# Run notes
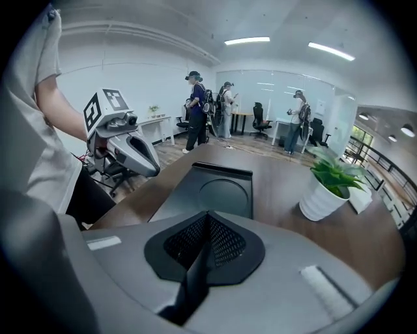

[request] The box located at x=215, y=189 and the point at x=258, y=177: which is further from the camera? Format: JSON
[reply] {"result": "point at x=258, y=177"}
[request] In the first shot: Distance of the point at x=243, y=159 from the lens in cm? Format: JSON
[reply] {"result_cm": 39.7}
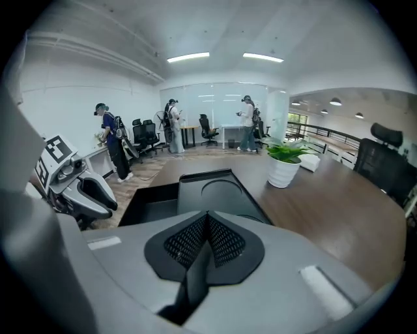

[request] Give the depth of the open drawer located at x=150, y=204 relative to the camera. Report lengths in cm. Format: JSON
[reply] {"result_cm": 24.5}
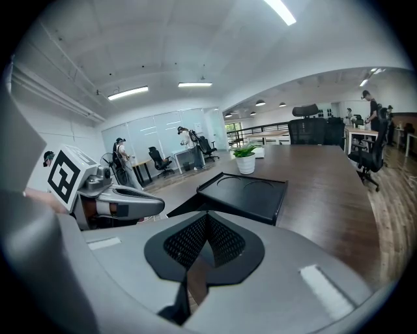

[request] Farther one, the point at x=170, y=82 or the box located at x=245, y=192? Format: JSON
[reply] {"result": "point at x=170, y=82"}
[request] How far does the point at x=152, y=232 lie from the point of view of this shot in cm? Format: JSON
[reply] {"result_cm": 5.4}
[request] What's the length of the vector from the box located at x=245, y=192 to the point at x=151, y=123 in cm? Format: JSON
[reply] {"result_cm": 409.2}
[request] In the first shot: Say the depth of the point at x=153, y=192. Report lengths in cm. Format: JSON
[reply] {"result_cm": 24.8}
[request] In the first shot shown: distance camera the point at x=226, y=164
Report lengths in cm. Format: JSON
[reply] {"result_cm": 36.2}
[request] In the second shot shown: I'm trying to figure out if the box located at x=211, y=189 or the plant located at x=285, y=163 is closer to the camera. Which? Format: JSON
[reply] {"result": "box"}
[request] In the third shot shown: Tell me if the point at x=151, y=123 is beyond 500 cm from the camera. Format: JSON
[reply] {"result": false}
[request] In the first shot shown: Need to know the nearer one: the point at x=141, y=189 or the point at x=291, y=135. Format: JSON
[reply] {"result": "point at x=141, y=189"}
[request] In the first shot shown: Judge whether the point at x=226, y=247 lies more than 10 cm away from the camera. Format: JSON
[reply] {"result": false}
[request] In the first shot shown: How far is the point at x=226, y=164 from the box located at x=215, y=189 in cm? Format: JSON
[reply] {"result_cm": 20.3}
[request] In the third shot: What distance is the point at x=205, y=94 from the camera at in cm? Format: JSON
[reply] {"result_cm": 395.4}
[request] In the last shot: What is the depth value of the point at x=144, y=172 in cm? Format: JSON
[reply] {"result_cm": 330.0}
